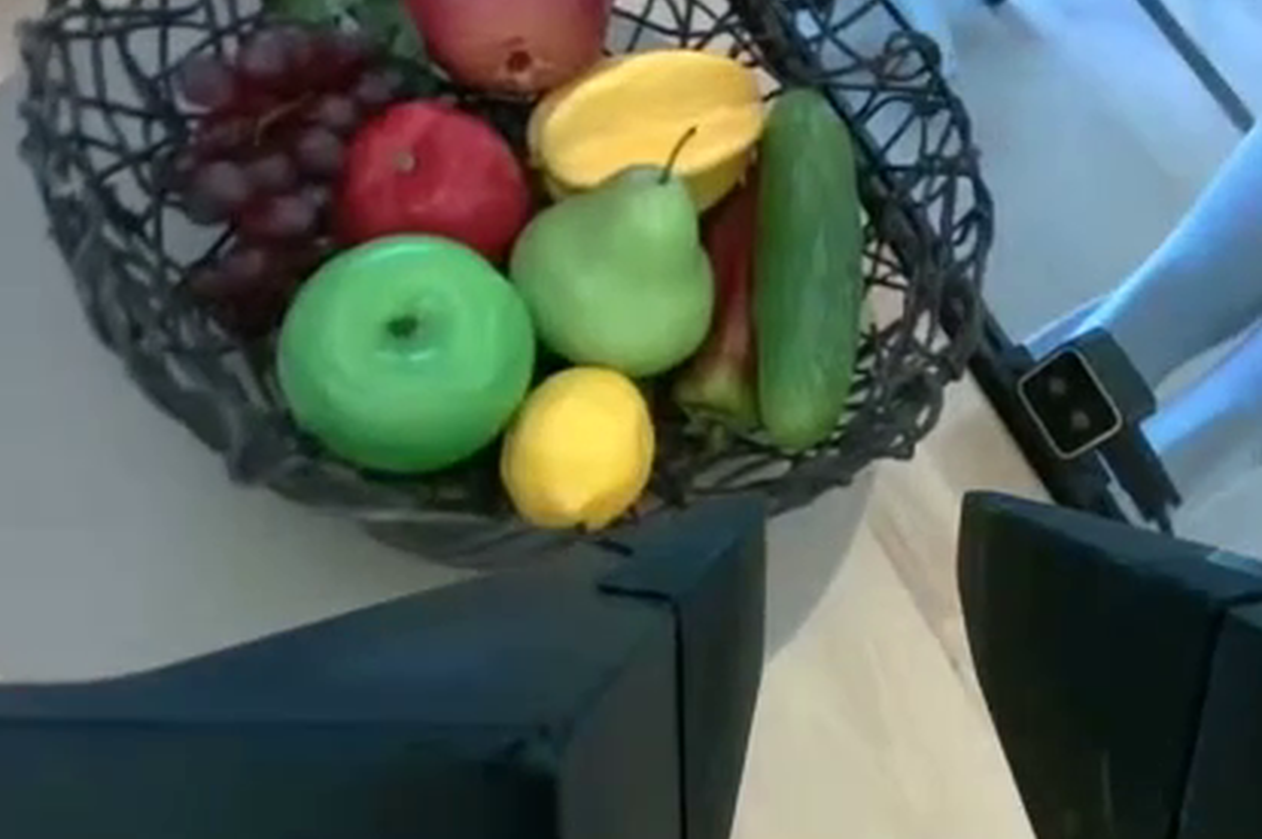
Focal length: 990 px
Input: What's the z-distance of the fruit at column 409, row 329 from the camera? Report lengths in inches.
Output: I'd estimate 12.0 inches.
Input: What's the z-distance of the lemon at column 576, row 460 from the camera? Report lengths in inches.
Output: I'd estimate 12.8 inches.
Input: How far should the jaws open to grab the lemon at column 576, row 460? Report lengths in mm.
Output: About 50 millimeters.
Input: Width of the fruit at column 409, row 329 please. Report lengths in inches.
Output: Best guess: 3.0 inches.
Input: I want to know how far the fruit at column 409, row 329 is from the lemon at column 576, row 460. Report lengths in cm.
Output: Best guess: 6.7 centimeters.
